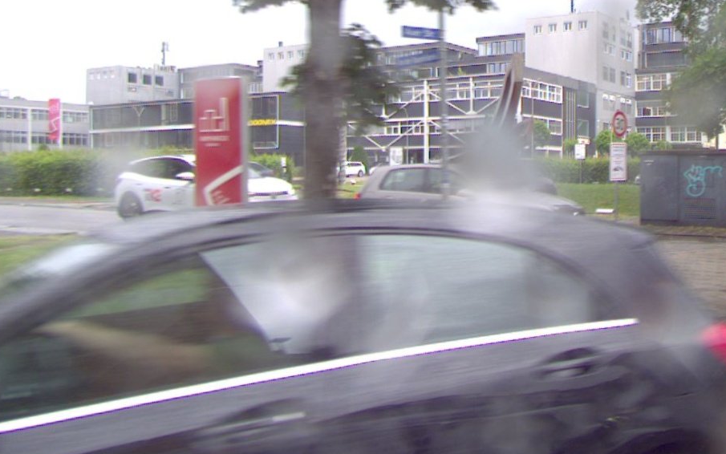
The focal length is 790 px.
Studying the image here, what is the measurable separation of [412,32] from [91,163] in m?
29.6

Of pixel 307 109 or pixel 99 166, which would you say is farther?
pixel 99 166

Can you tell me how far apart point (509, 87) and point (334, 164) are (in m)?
22.3

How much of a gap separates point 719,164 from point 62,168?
103ft

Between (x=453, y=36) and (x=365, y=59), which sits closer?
(x=365, y=59)

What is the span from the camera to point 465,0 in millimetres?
7770

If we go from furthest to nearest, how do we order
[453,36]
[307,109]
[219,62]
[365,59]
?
[219,62]
[453,36]
[365,59]
[307,109]

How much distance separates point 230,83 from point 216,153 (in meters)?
1.02

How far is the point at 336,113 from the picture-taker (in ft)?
23.8

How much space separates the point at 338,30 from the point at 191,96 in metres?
5.87

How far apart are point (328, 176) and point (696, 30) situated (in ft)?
59.0

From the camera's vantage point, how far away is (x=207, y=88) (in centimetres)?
1221

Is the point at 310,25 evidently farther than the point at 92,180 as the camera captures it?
No

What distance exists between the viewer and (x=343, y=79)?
23.6ft

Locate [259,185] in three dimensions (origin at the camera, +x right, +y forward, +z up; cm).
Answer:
(-203, 1640, 82)

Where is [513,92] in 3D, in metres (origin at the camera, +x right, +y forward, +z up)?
(5.49, 28.18, 4.72)

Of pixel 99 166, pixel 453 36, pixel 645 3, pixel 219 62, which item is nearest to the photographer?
pixel 453 36

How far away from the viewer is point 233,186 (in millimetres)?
12193

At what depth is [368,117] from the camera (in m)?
7.41

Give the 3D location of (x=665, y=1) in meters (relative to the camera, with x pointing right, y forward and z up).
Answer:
(9.62, 23.70, 6.92)

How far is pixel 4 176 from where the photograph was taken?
42.5 meters

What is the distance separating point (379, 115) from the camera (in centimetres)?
746

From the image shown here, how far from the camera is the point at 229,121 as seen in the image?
12.1 m
